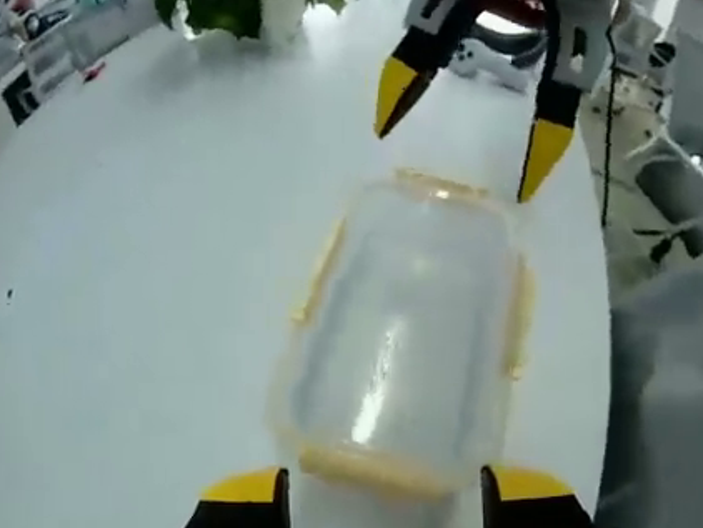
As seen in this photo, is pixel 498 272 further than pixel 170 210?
No

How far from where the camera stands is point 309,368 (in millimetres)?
225

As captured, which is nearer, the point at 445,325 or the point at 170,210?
the point at 445,325

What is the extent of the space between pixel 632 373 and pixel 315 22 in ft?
2.734

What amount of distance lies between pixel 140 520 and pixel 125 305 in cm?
16.9

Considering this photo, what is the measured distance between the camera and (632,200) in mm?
1417

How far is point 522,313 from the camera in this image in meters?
0.242

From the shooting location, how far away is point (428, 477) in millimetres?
183

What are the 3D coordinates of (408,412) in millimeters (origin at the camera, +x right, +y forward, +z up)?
(35, 208, -93)

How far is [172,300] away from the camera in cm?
25.5

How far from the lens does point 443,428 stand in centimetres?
20.1

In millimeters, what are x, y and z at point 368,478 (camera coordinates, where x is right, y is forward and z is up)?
(8, 183, -127)

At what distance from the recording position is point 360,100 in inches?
16.56

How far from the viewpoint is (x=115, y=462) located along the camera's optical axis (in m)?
0.179

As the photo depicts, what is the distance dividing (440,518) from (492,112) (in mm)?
463

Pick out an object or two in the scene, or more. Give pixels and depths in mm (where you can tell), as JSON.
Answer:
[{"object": "white table", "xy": [95, 320], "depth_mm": 244}, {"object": "clear plastic food container", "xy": [403, 337]}]

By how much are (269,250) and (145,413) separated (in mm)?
159
